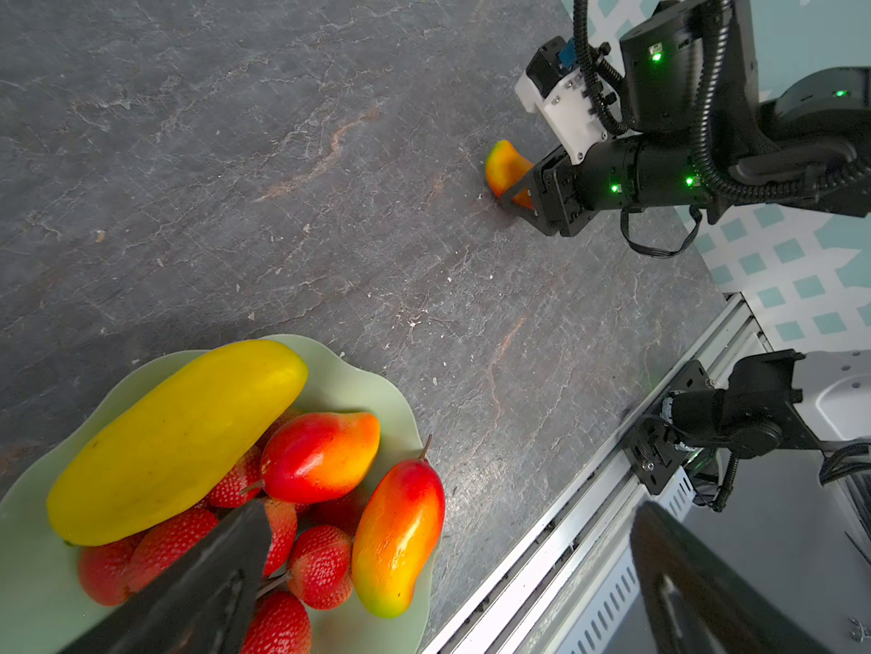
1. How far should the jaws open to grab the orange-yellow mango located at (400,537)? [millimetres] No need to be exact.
48 mm
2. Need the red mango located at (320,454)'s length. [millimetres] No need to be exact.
69 mm
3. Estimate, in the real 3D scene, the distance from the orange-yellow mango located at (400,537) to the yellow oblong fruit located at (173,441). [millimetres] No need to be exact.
127 mm
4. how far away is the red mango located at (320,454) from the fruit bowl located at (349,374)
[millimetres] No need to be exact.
54 mm
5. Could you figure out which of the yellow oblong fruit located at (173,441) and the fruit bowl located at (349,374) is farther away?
the fruit bowl
